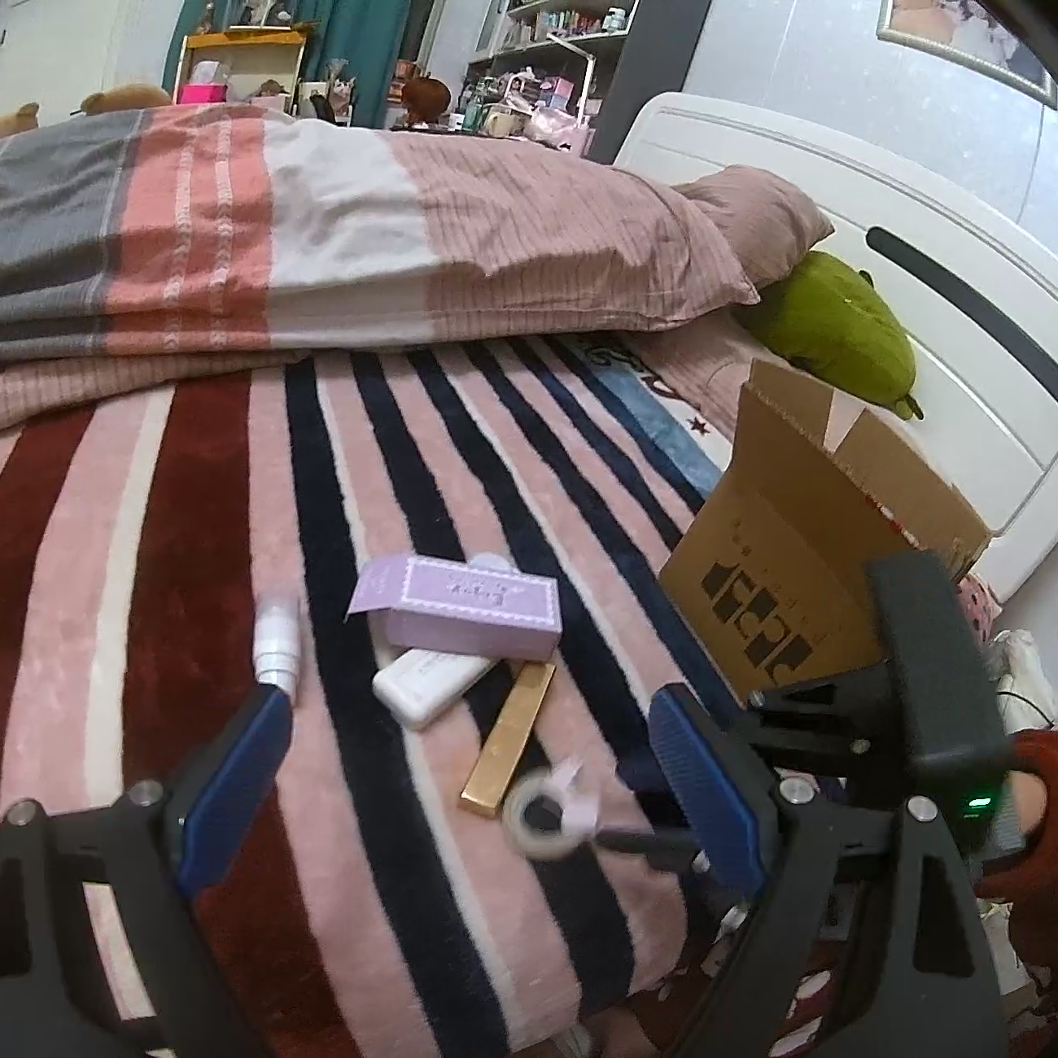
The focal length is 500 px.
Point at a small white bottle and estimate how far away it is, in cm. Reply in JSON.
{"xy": [277, 636], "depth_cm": 23.0}
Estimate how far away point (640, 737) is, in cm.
25.7
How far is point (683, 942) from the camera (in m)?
0.177
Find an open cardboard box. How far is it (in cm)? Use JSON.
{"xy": [784, 570], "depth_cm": 24.9}
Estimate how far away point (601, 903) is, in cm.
18.8
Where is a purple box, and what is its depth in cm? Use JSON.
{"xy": [465, 607], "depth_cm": 24.5}
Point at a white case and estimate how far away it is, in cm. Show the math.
Position in the image: (429, 684)
Opposite edges: (410, 650), (456, 700)
Apparent size = √((456 − 410)² + (700 − 650)²) = 68 px
True size ≈ 3.5 cm
Depth = focal length × true size / apparent size = 500 × 3.5 / 68 = 25.7 cm
